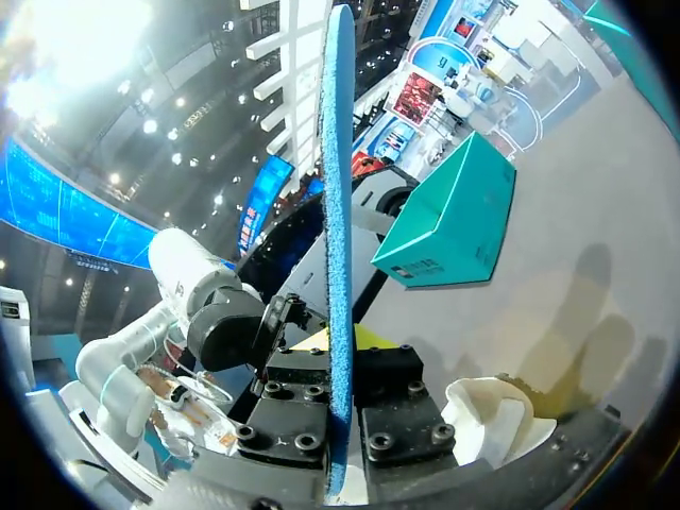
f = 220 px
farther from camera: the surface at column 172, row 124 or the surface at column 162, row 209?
The surface at column 162, row 209
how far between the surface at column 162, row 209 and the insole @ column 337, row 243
6.58 metres
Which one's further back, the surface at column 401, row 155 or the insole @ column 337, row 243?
The surface at column 401, row 155
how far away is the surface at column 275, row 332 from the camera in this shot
0.21 metres
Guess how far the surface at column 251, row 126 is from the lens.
5.56 metres
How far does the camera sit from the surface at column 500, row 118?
3.81 metres
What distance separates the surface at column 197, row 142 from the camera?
4.41 metres
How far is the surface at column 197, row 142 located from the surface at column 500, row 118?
7.53 metres
